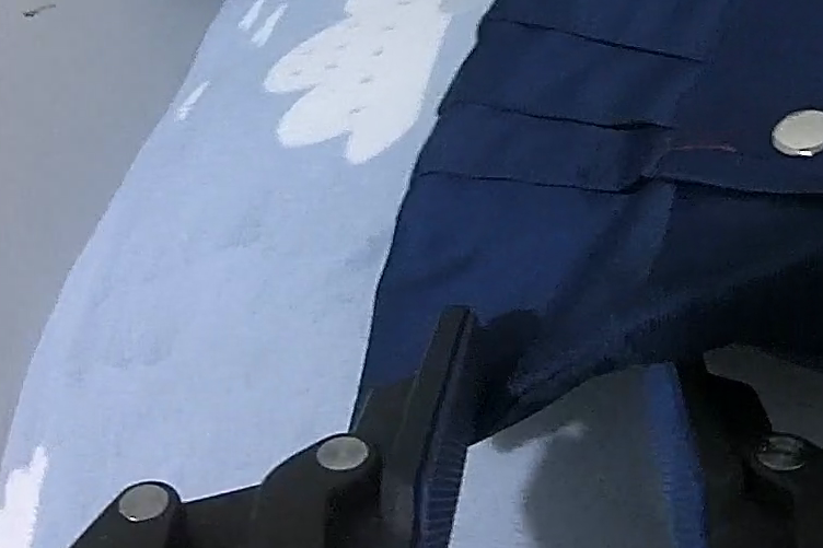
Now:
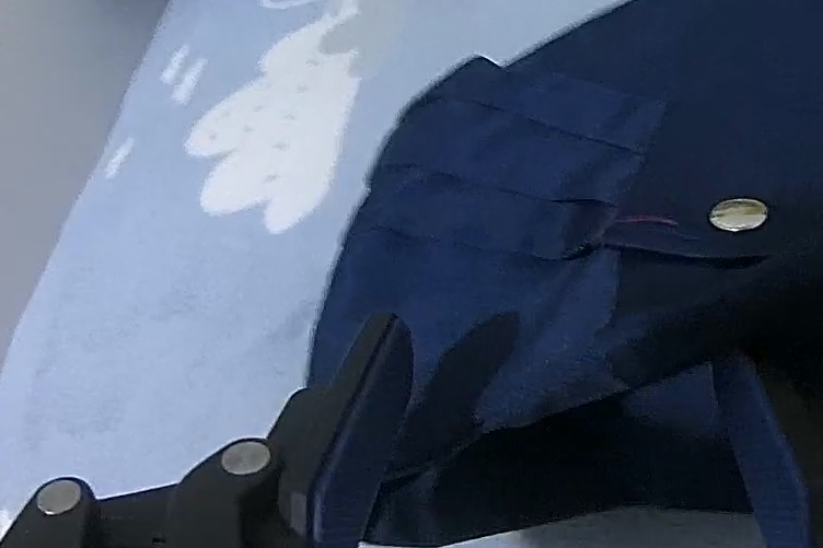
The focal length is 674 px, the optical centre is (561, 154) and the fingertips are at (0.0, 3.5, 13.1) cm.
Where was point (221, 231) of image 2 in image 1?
[298, 162]
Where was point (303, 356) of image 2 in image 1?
[373, 282]
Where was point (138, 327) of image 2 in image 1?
[202, 257]
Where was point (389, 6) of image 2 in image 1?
out of view
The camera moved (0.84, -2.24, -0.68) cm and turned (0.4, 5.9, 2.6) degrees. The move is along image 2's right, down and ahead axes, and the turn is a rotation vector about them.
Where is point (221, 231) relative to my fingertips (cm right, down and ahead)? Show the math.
Match in image 1: (298, 162)
Lens distortion: too large to triangulate
Depth ≈ 26.6 cm
Right of the camera ≈ -14.8 cm
Down from the camera ≈ 3.3 cm
Offset = (right, down, depth) - fingertips = (-14.8, 3.3, 26.6) - (0.0, 3.5, 13.1) = (-14.8, -0.2, 13.5) cm
Between the fingers? no
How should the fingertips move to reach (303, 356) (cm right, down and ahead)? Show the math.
Match in image 1: (373, 282)
Lens distortion: too large to triangulate
Depth ≈ 20.9 cm
Right of the camera ≈ -8.7 cm
Down from the camera ≈ 6.8 cm
Offset = (right, down, depth) - fingertips = (-8.7, 6.8, 20.9) - (0.0, 3.5, 13.1) = (-8.7, 3.3, 7.8) cm
Between the fingers? no
